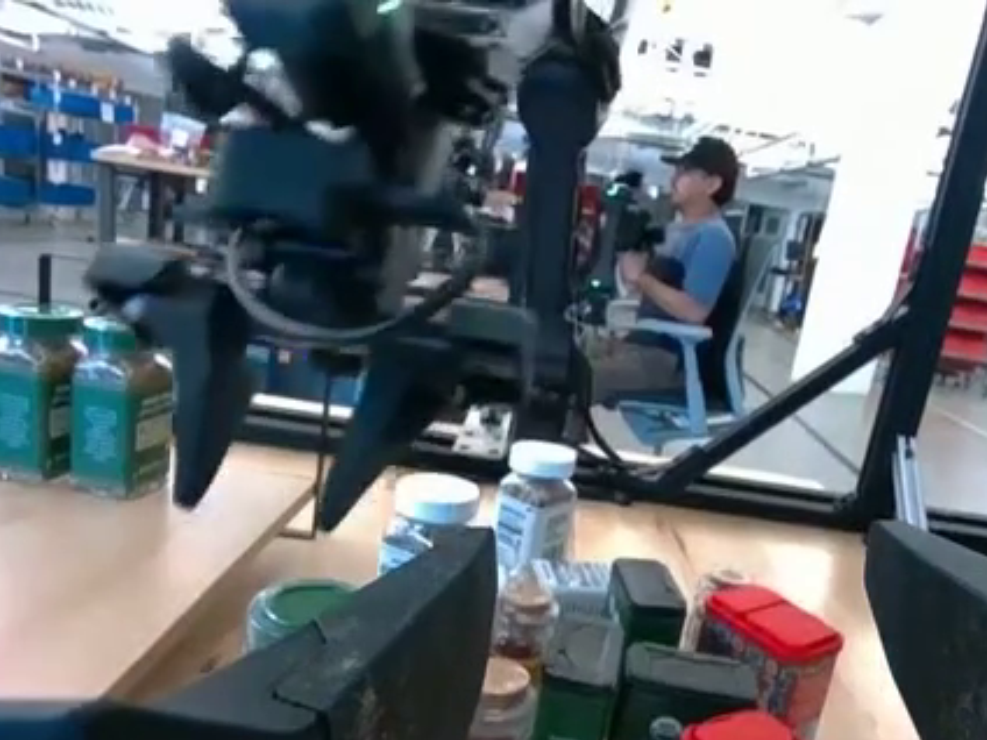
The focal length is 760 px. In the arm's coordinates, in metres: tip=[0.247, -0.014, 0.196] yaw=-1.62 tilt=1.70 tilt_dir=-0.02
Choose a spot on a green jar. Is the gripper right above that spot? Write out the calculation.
Green jar: pixel (287, 606)
Going straight down, the gripper lands: below the picture
Offset right in the picture ≈ -0.113 m
Offset up in the picture ≈ 0.152 m
Picture right, in the arm's axes = (cos(yaw), sin(yaw)) = (cos(-1.62), sin(-1.62)) = (-0.049, -0.999)
Picture up, in the arm's axes = (-sin(yaw), cos(yaw)) = (0.999, -0.049)
Move = offset right × picture right + offset up × picture up = -0.113 × (-0.049, -0.999) + 0.152 × (0.999, -0.049) = (0.157, 0.105) m
Goal = tip + move = (0.247, -0.014) + (0.157, 0.105) = (0.404, 0.091) m
Distance to move = √(0.157² + 0.105²) = 0.189 m
Lined up (within 0.02 m)? 0.189 ≥ 0.02, so no
